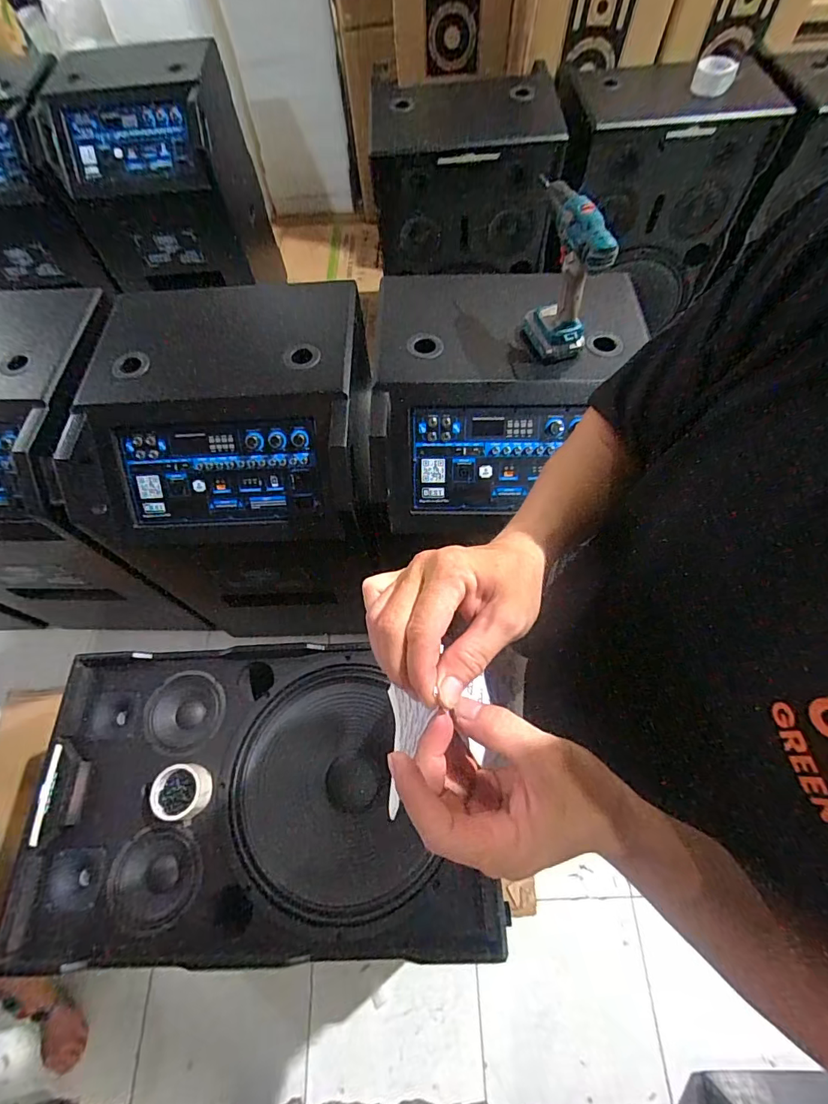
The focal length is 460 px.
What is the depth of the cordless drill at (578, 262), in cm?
76.9
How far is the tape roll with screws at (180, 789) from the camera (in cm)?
84.7
